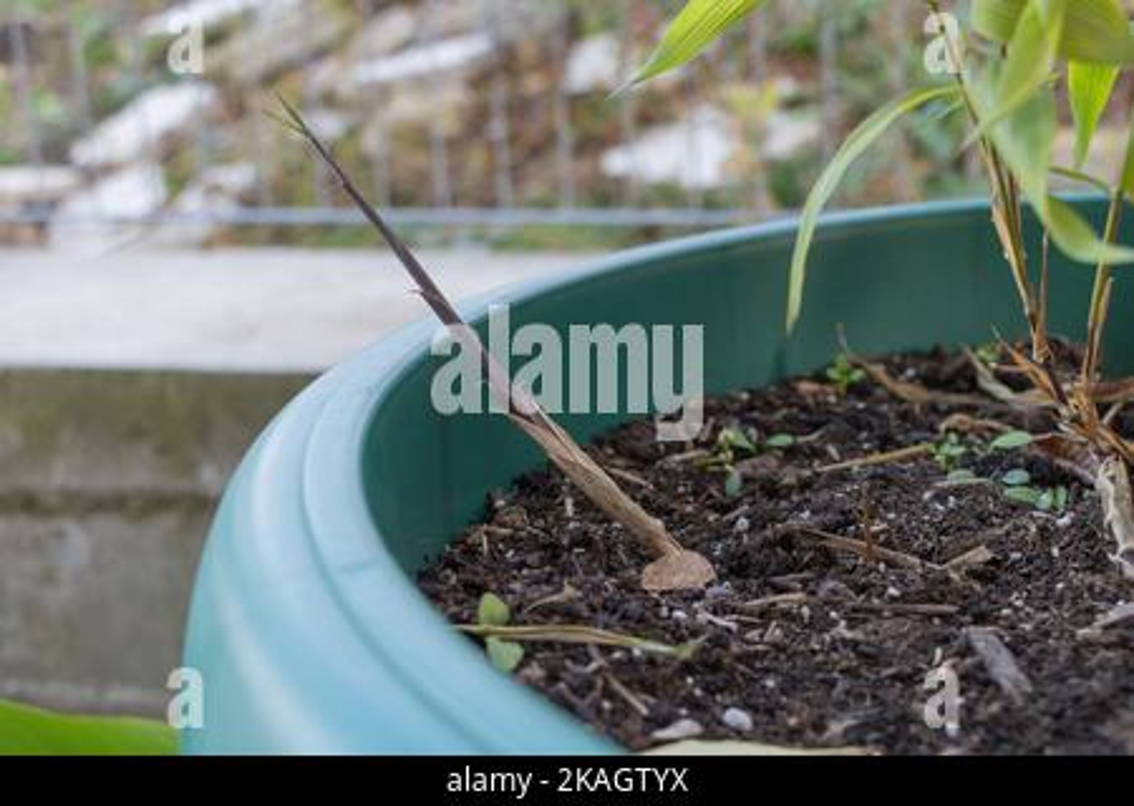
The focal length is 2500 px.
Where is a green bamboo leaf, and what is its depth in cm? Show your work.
Position in the image: (840, 172)
Opposite edges: (787, 323), (918, 89)
Span in pixels = sqrt((918 - 787)^2 + (323 - 89)^2) = 268 px
True span ≈ 9.0 cm
Depth = focal length * true span / span in pixels = 2500 * 9.0 / 268 = 84.0 cm
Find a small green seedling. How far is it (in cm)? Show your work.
Position in the image: (739, 449)
Opposite edges: (704, 467), (790, 434)
Span in pixels = sqrt((790 - 704)^2 + (467 - 434)^2) = 92 px
True span ≈ 3.8 cm
Depth = focal length * true span / span in pixels = 2500 * 3.8 / 92 = 103.3 cm
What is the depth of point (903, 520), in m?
0.959
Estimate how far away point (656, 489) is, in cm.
100.6
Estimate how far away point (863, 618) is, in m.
0.863
